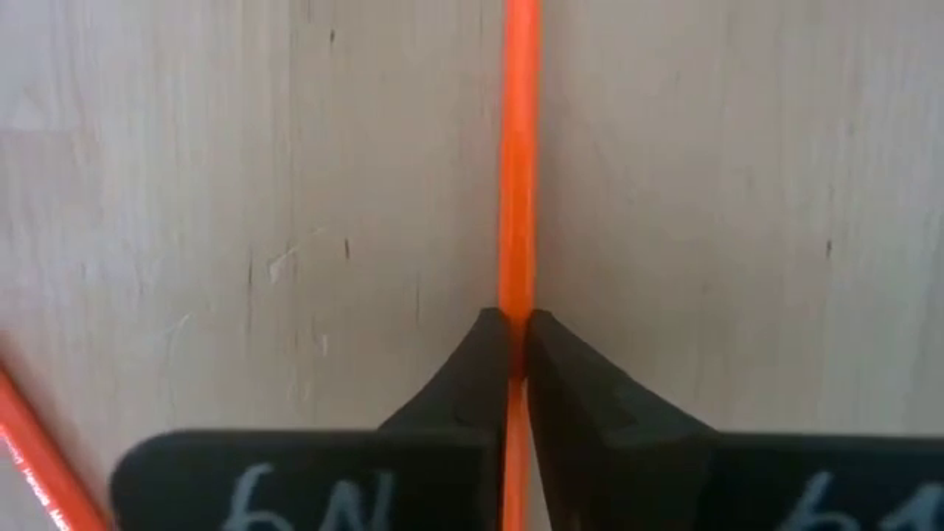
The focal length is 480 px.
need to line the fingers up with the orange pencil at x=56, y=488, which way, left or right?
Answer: Left.
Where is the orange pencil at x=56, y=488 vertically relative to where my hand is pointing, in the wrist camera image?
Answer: Down by 3.7 cm.
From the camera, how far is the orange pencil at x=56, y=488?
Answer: 11.6 cm.
